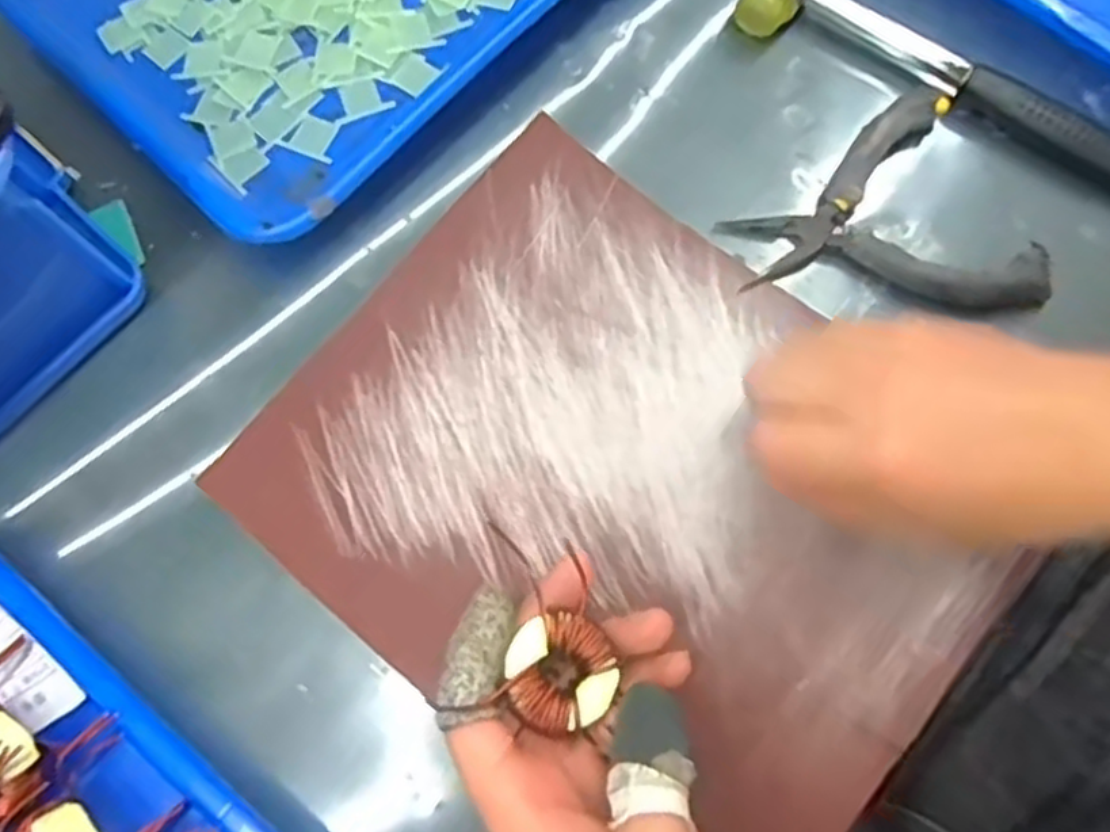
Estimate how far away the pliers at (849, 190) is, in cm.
40.1
